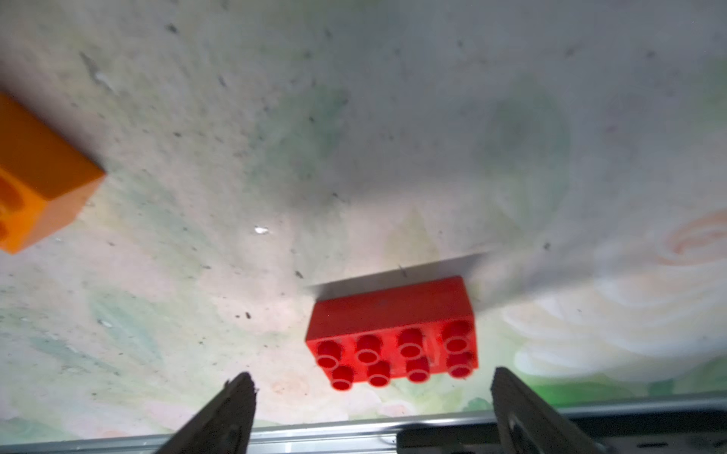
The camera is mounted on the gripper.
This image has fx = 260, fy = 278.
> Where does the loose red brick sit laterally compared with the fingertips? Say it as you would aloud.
one centimetre to the right
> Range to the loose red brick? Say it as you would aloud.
nine centimetres
